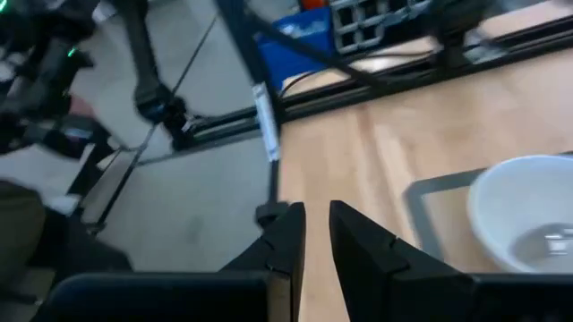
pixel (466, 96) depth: 51.6 centimeters.
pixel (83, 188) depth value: 208.6 centimeters.
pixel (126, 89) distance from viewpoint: 339.6 centimeters.
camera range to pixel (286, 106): 65.6 centimeters.
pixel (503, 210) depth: 33.4 centimeters.
